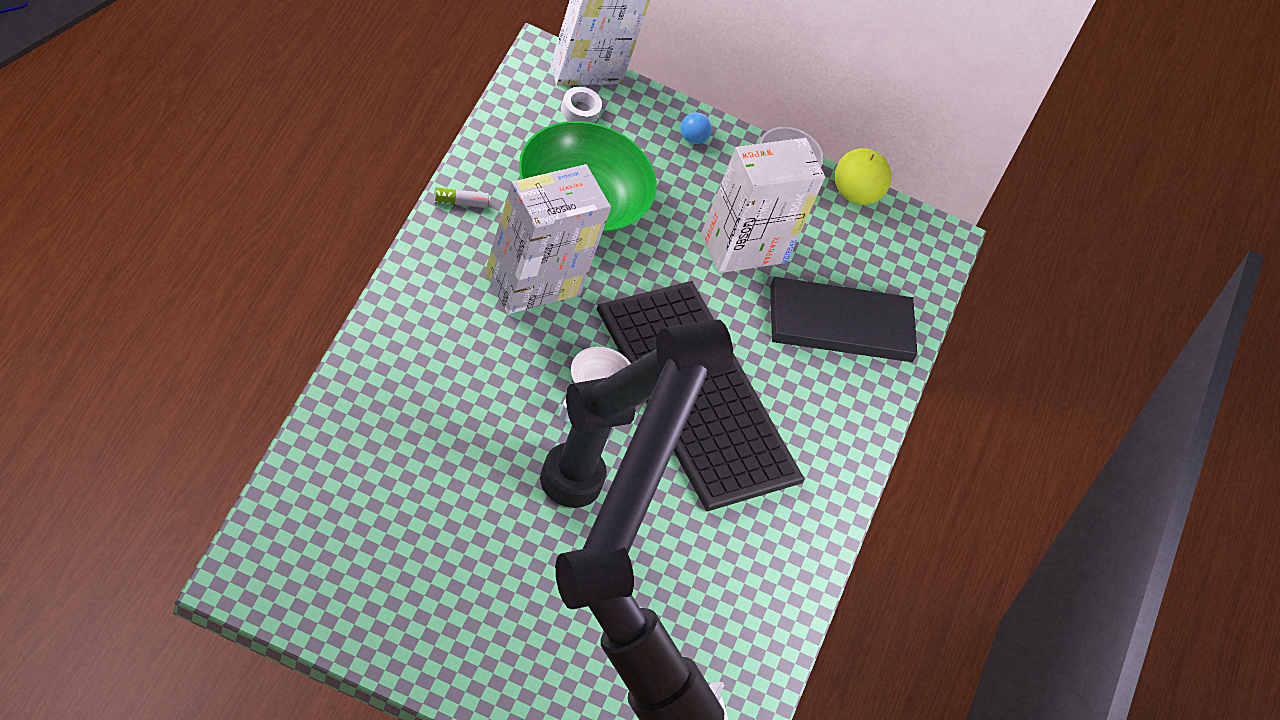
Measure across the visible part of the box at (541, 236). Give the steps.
Actual size: about 11.7 cm
Opposite edges: (499, 224), (594, 253)
Apparent size = sqrt((594 - 499)^2 + (253 - 224)^2) = 99 px
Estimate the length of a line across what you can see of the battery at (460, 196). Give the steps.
Actual size: about 6.7 cm
Opposite edges: (434, 194), (488, 200)
Apparent size = sqrt((488 - 434)^2 + (200 - 194)^2) = 54 px
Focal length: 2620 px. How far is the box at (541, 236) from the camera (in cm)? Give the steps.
Distance from the camera = focal length * actual size / apparent size = 2620 * 11.7 / 99 = 309.6 cm
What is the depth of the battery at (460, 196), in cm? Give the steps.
Distance from the camera = focal length * actual size / apparent size = 2620 * 6.7 / 54 = 325.1 cm
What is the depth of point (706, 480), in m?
3.02
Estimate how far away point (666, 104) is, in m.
3.37
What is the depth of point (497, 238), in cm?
308.2
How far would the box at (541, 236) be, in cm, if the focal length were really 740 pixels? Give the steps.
Distance from the camera = focal length * actual size / apparent size = 740 * 11.7 / 99 = 87.5 cm
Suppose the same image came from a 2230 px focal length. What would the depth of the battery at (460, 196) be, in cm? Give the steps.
Distance from the camera = focal length * actual size / apparent size = 2230 * 6.7 / 54 = 276.7 cm
